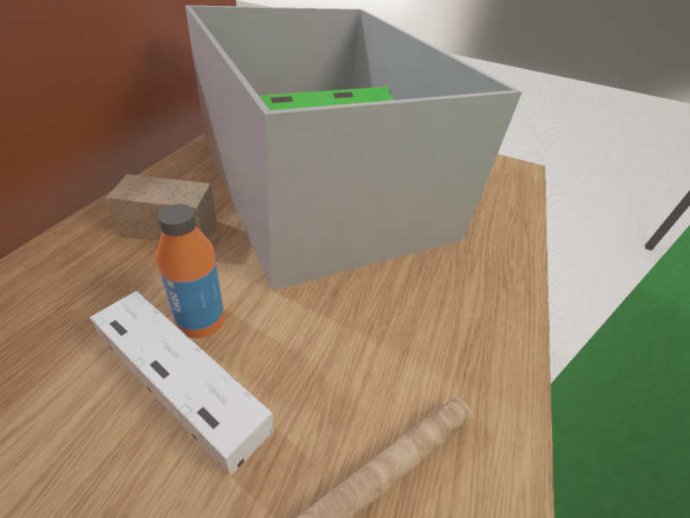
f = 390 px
Operator: Which object lies further away from the lens, the box at (185, 381) or pixel (347, 263)?
1: pixel (347, 263) 2: the box at (185, 381)
Robot: 1
Operator: The bottle at (189, 273) — depth?
1: 20.1 cm 2: 35.5 cm
Robot: 2
Operator: Please determine whether pixel (241, 388) is closer to the camera than pixel (308, 230).
1: No 2: Yes
Robot: 2
Operator: From this vantage point, how far off is pixel (262, 154)?
1: 68.7 cm 2: 36.8 cm
Robot: 2
Operator: From where this photo was taken, how far away is pixel (180, 383)?
1: 34.0 cm 2: 68.2 cm
Robot: 1
Operator: What's the camera depth reading for pixel (238, 154)?
1: 47.5 cm 2: 173.9 cm 3: 90.8 cm
Robot: 1
